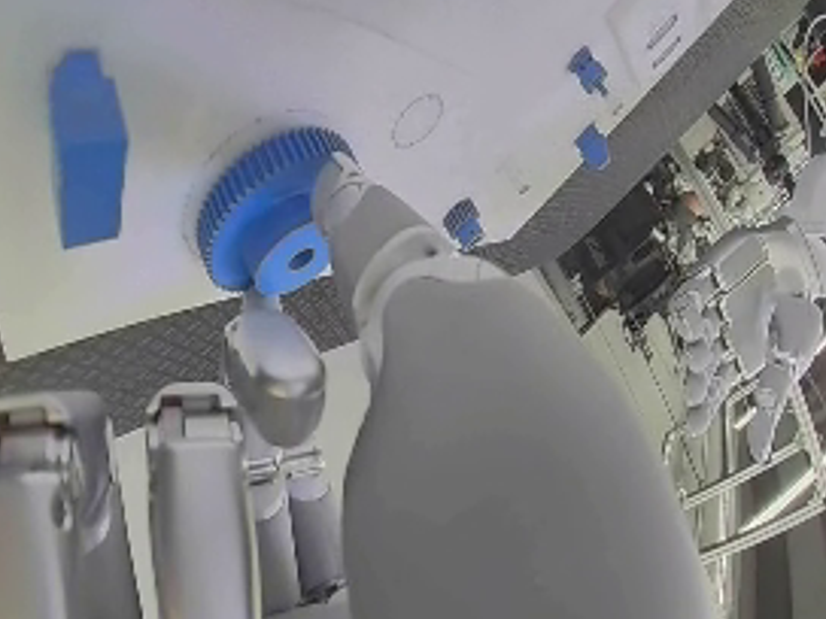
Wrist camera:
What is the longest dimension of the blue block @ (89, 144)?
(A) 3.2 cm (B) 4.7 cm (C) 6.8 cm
A
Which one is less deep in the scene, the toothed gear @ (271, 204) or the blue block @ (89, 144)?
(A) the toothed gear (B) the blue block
B
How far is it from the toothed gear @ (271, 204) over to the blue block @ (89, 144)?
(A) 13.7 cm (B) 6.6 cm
B
